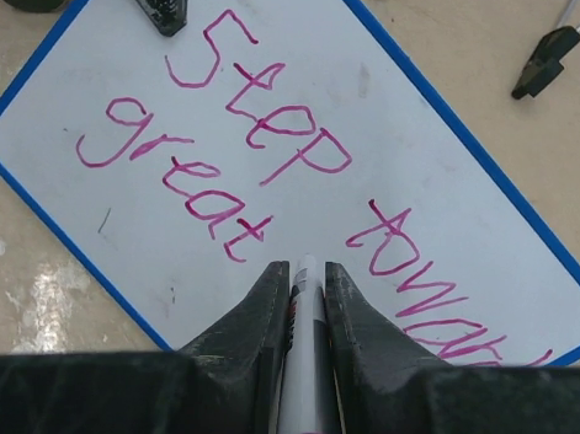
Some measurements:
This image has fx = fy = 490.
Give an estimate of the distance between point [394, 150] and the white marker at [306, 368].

15.2 cm

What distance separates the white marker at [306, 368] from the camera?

9.3 cm

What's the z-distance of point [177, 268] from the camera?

27.8 cm

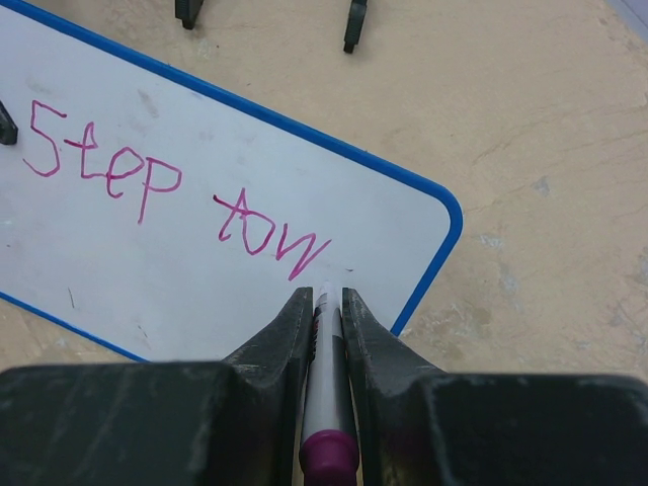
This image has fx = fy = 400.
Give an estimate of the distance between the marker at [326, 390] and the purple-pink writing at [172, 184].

17.4 cm

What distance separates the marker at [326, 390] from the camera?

9.1 cm

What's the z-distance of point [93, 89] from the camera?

21.0 cm

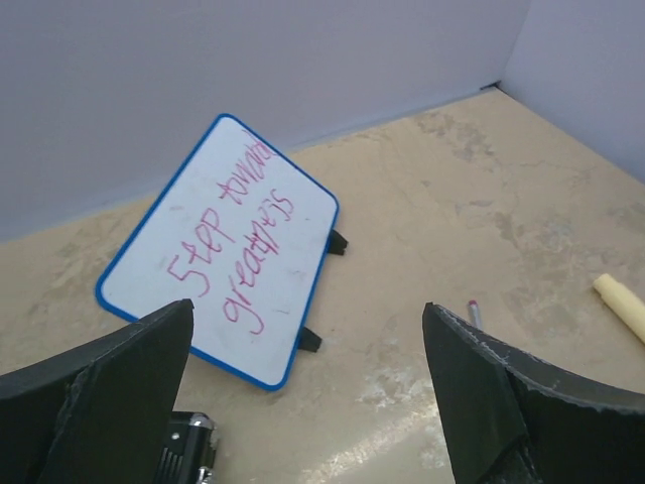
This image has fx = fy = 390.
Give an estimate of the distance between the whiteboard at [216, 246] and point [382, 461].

28.1 cm

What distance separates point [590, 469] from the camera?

5.7 cm

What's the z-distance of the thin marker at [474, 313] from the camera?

49.9 cm

